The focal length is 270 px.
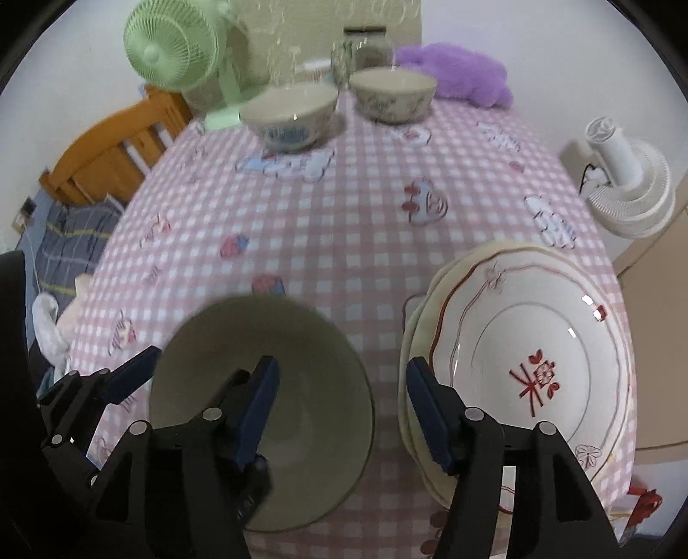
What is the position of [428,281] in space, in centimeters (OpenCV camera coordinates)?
(7.1, -1.1, 20.9)

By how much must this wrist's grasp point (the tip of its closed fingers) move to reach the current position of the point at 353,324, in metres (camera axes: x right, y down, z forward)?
(0.008, -0.014, 0.071)

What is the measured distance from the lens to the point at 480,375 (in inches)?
5.79

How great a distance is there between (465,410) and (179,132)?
30.25 inches

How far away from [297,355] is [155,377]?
8.9 centimetres

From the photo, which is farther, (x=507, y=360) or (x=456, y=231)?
(x=456, y=231)

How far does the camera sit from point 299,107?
29.5 cm

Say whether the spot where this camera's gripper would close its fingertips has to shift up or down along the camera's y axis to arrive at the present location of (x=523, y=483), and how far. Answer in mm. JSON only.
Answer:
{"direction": "down", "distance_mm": 21}

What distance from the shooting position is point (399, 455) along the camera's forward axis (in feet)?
0.511

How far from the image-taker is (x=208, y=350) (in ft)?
0.459

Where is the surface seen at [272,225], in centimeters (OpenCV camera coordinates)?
(-6.9, -6.9, 25.3)

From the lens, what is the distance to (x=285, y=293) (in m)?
0.219

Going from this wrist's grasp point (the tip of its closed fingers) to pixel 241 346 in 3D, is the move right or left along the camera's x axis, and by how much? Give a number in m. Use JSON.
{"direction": "left", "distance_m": 0.060}

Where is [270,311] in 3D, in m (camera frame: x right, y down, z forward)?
(-0.039, 0.009, 0.142)

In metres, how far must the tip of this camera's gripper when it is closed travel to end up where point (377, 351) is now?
0.066

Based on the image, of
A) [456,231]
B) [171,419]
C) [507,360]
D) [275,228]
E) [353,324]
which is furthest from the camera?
[275,228]

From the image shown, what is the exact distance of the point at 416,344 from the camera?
0.480 feet

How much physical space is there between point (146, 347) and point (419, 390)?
25.4 cm

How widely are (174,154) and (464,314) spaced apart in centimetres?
52.3

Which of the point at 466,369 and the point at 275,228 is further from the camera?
the point at 275,228

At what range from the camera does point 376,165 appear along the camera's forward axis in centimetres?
27.9

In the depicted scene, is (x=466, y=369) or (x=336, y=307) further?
(x=336, y=307)

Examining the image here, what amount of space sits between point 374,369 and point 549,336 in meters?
0.137

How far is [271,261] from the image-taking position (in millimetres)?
234

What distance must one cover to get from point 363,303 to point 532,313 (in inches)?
5.22

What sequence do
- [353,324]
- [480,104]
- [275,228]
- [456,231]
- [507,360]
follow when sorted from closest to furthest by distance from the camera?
[507,360], [353,324], [456,231], [275,228], [480,104]

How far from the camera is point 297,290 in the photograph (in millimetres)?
219
